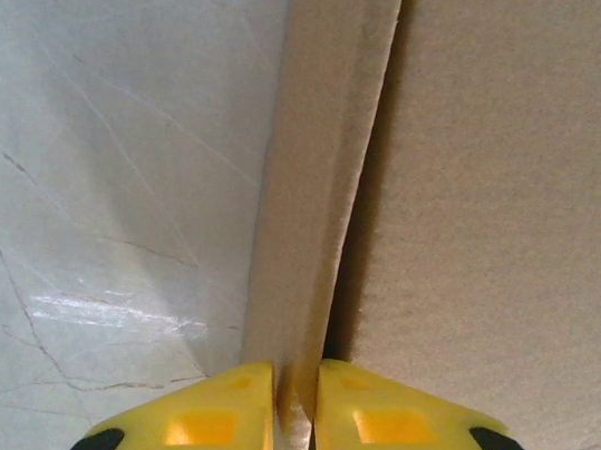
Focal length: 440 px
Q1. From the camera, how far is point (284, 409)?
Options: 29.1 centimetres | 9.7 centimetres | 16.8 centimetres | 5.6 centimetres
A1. 9.7 centimetres

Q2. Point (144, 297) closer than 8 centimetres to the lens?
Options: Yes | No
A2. No

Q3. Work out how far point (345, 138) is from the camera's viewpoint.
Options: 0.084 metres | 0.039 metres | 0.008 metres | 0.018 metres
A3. 0.084 metres

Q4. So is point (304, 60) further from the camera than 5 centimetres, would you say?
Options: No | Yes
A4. Yes

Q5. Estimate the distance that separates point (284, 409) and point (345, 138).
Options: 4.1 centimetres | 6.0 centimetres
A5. 6.0 centimetres

